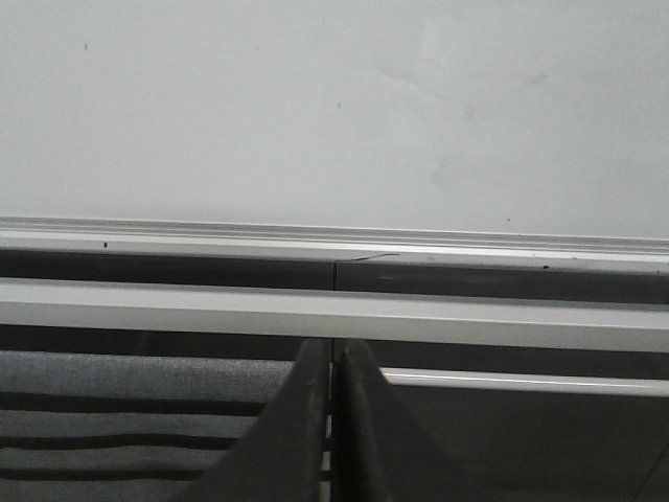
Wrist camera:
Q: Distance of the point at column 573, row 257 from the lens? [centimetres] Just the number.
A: 26.1
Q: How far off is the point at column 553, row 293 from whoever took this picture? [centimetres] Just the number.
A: 28.4
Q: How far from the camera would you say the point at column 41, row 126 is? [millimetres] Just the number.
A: 233
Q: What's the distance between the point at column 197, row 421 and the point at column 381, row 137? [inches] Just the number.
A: 9.2
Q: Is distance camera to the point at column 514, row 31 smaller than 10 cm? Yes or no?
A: No.
